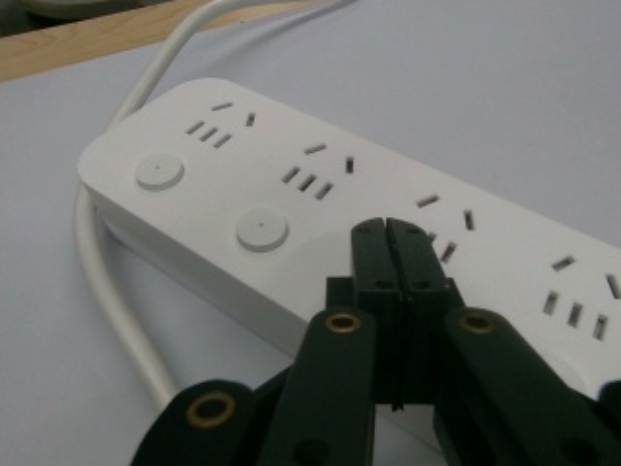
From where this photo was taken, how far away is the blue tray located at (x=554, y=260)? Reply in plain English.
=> This photo doesn't show any blue tray.
